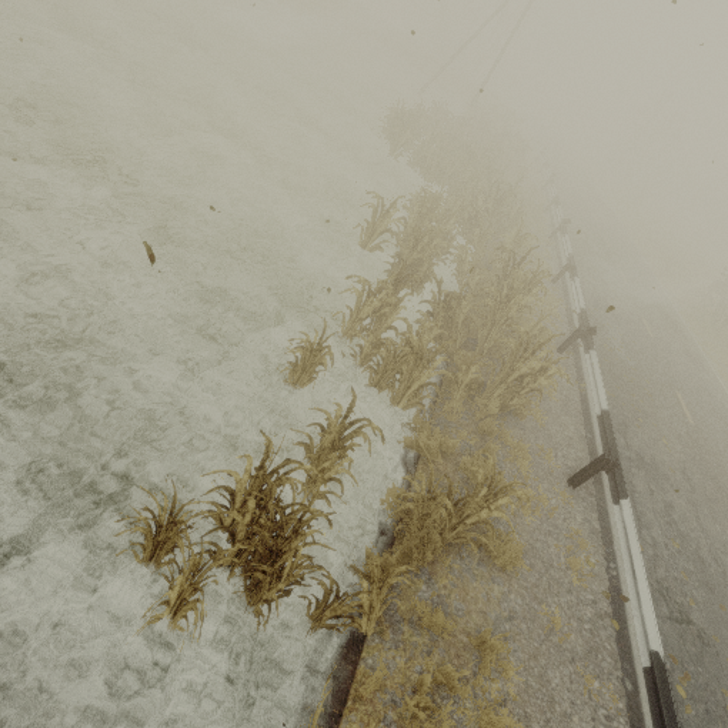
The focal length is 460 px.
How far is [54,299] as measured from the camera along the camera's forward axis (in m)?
6.68

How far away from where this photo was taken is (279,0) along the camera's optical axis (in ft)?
103

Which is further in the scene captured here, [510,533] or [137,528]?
[510,533]

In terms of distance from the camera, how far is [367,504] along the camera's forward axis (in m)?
6.72

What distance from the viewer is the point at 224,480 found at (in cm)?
597

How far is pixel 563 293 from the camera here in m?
16.2

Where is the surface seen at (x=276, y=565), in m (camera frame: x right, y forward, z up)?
(-0.83, 4.37, -1.92)

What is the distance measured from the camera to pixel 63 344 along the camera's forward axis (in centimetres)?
623

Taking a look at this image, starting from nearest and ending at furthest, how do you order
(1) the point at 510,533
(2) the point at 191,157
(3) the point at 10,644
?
(3) the point at 10,644
(1) the point at 510,533
(2) the point at 191,157

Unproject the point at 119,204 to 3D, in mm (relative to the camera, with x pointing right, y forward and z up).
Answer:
(-4742, 8931, 3094)

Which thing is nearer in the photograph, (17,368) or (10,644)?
(10,644)

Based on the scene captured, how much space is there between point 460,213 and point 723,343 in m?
17.7

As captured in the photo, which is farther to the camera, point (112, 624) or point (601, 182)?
point (601, 182)

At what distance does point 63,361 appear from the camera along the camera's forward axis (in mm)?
6050

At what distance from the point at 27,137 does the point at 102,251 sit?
348cm

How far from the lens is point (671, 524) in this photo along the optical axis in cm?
881

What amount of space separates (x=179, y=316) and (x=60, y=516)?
3.69m

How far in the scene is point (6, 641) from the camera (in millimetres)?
3963

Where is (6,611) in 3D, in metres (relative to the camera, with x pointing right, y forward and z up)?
(-3.17, 4.10, -2.19)

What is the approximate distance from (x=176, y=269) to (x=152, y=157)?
415cm

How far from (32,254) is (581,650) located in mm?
9763

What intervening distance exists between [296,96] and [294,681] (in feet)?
68.7

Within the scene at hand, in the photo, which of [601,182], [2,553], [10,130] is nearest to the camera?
[2,553]
